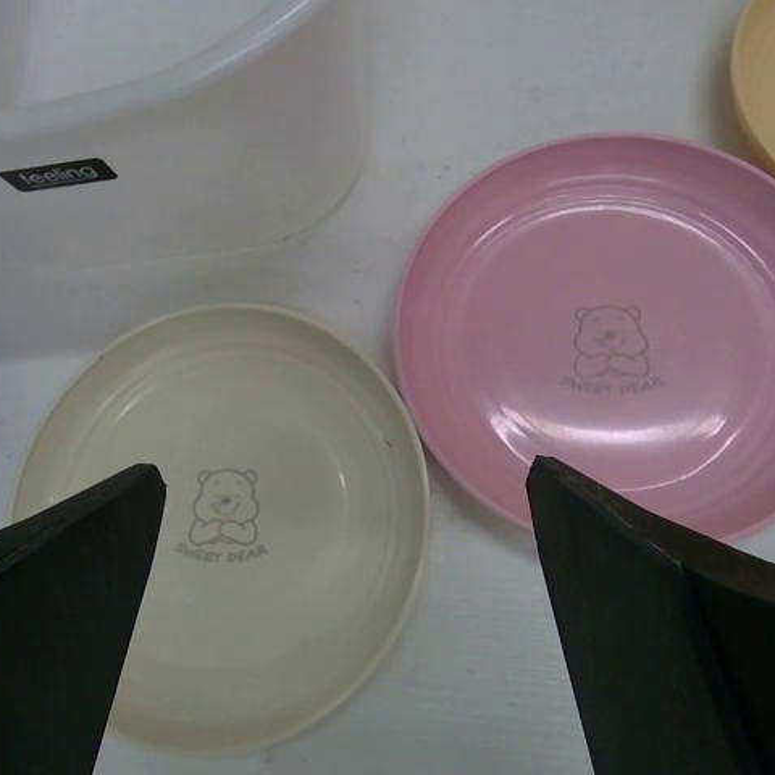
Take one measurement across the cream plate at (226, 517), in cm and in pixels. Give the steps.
True span ≈ 20.2 cm
Edge pixels: (145, 328), (326, 714)
Span in pixels = √((326 − 145)² + (714 − 328)²) = 426 px
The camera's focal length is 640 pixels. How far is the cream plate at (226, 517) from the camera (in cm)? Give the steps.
Depth = focal length × true span / span in pixels = 640 × 20.2 / 426 = 30.3 cm
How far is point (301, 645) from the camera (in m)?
0.284
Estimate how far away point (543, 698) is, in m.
0.263
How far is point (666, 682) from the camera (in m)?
0.081
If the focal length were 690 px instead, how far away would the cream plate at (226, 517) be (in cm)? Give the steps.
Depth = focal length × true span / span in pixels = 690 × 20.2 / 426 = 32.7 cm
